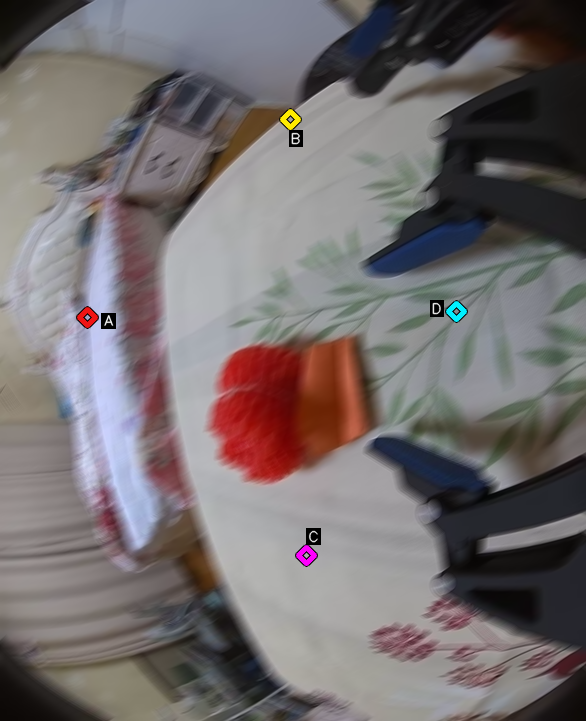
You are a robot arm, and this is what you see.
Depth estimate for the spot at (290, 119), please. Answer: 0.168 m
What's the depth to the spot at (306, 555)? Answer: 0.170 m
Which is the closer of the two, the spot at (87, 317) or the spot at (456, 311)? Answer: the spot at (456, 311)
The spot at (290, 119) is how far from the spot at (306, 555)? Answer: 0.349 m
